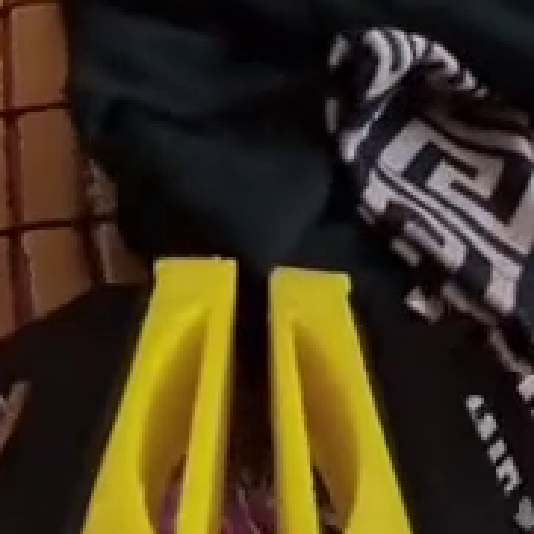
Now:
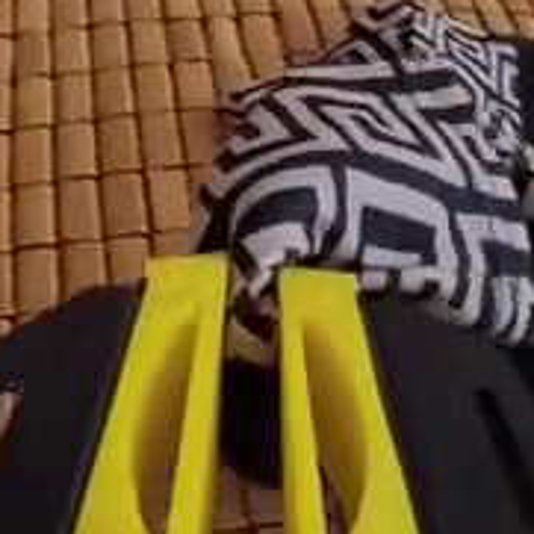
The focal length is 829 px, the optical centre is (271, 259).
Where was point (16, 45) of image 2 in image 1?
out of view
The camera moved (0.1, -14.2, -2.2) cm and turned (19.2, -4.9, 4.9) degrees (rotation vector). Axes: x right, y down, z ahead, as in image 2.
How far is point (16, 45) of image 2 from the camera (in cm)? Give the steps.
Match in image 1: out of view, so can't triangulate
Depth ~ 48.9 cm
